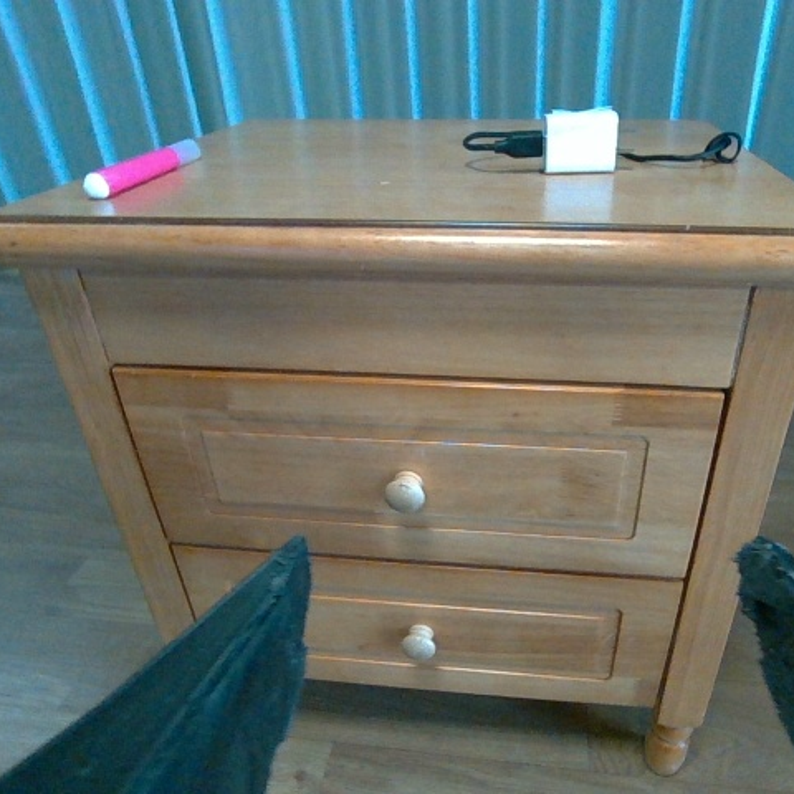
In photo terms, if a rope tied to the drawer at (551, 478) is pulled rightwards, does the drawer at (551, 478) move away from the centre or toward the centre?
Away from the centre.

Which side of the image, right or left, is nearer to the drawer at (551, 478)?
Right.

